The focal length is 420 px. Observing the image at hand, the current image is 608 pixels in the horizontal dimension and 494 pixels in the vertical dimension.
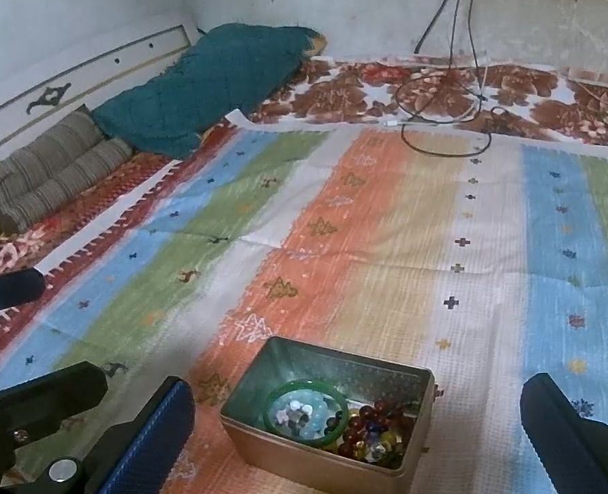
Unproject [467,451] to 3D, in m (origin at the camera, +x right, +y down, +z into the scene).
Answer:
(0.126, 0.163, 0.286)

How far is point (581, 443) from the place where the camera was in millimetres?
69

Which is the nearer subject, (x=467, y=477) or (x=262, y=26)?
(x=467, y=477)

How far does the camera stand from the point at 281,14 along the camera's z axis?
1.162 meters

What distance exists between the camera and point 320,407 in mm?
347

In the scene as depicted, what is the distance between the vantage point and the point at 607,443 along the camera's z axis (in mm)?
66

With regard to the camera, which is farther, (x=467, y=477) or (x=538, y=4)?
(x=538, y=4)

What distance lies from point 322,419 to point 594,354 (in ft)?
0.891

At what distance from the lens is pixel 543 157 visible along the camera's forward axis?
65.7cm

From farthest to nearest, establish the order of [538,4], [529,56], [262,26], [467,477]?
1. [262,26]
2. [529,56]
3. [538,4]
4. [467,477]

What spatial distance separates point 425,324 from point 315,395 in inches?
5.39

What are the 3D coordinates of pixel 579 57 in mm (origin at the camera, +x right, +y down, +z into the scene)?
(688, -509, 832)

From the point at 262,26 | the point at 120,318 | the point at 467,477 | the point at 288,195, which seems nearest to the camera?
the point at 467,477

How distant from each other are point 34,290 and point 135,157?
0.803 metres

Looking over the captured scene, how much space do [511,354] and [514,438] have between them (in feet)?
0.307

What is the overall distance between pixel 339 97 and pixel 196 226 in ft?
1.796

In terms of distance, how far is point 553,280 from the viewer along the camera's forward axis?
415mm

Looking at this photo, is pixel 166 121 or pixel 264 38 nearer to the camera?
pixel 166 121

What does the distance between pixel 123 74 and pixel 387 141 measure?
0.835 metres

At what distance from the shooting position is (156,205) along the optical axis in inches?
28.39

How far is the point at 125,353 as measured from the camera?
0.433 metres

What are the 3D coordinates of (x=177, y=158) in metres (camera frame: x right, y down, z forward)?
(-0.276, -0.190, 0.868)

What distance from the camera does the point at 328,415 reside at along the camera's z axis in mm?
339
